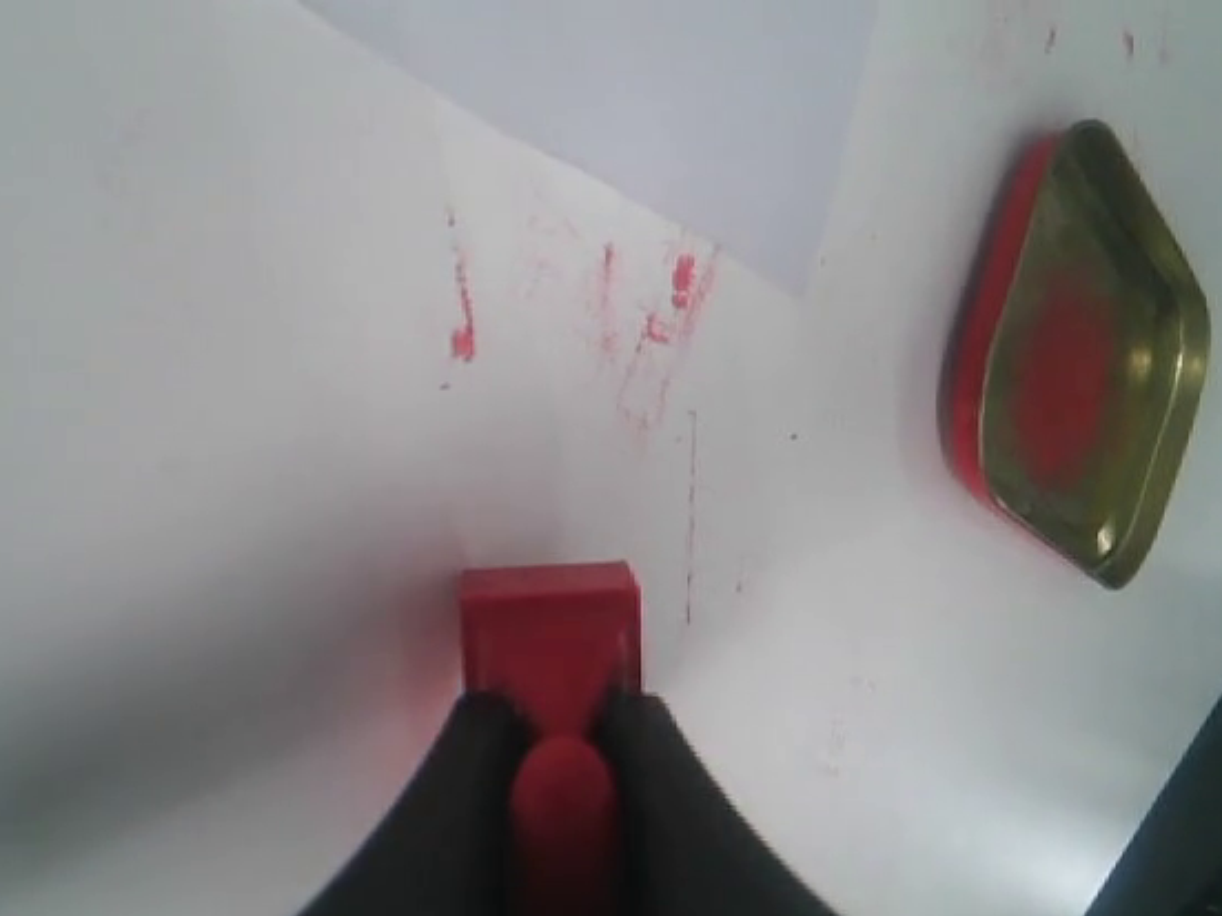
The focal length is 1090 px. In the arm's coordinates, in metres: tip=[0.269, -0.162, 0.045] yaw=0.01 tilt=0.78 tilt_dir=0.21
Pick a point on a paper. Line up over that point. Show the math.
Paper: at (710, 109)
Where the gripper would land: (412, 703)
Offset right in the picture ≈ 0.056 m
Offset up in the picture ≈ 0.075 m
Picture right, in the arm's axes = (cos(yaw), sin(yaw)) = (cos(0.01), sin(0.01)) = (1.000, 0.010)
Picture up, in the arm's axes = (-sin(yaw), cos(yaw)) = (-0.010, 1.000)
Move = offset right · picture right + offset up · picture up = 0.056 · (1.000, 0.010) + 0.075 · (-0.010, 1.000) = (0.055, 0.076) m
Goal = tip + move = (0.269, -0.162) + (0.055, 0.076) = (0.324, -0.086) m
Length of the move = √(0.055² + 0.076²) = 0.094 m
Already lined up (within 0.02 m)? 0.094 ≥ 0.02, so no
